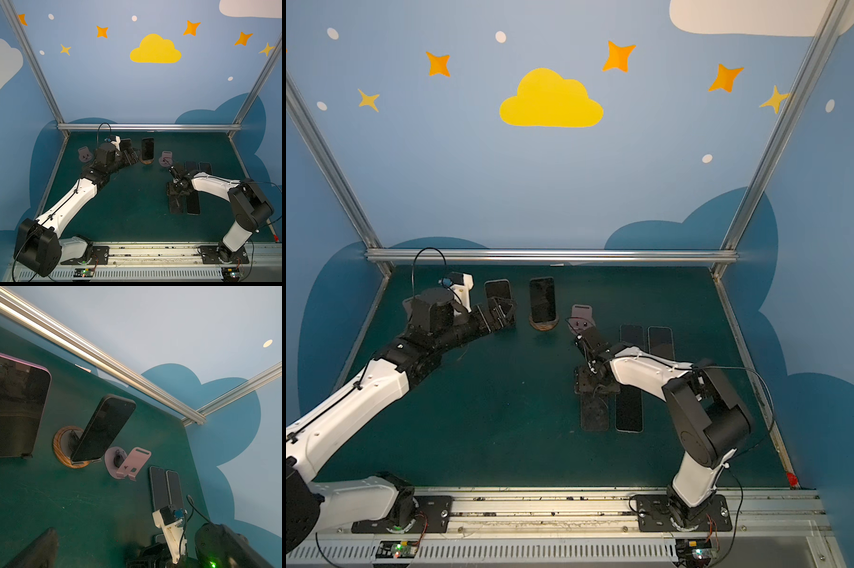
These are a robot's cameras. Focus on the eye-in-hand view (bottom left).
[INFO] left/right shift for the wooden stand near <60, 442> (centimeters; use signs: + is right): -15.3
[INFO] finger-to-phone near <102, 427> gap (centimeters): 19.7
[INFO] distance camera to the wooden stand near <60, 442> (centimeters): 32.3
